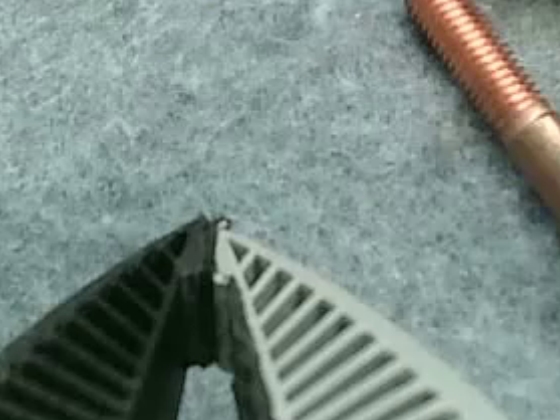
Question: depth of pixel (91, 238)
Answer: 0.150 m

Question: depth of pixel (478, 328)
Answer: 0.142 m

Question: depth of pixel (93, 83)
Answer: 0.153 m

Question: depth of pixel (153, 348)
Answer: 0.107 m

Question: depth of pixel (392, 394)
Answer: 0.097 m

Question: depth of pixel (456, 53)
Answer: 0.142 m

